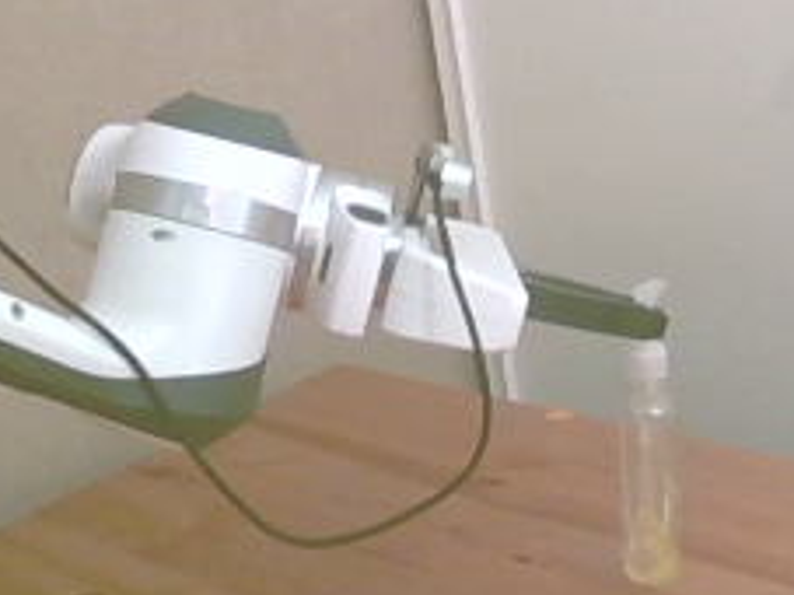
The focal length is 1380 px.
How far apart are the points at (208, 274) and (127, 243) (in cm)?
4.4
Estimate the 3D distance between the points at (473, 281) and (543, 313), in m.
0.098
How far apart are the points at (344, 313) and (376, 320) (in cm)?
1.8
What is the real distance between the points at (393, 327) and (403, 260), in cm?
3.6
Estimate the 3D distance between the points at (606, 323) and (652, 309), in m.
0.030
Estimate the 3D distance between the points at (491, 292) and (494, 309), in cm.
1.0
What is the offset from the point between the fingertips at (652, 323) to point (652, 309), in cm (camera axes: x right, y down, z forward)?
-0.1, -0.9, -1.1
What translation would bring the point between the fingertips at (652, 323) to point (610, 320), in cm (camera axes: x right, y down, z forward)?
-2.7, -0.3, -1.7
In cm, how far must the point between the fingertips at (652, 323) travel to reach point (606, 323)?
3.4
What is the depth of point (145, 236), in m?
0.681
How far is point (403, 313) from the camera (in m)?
0.739
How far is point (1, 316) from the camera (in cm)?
60.7
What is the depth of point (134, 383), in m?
0.663
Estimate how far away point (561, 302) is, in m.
0.825
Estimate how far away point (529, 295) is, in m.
0.817
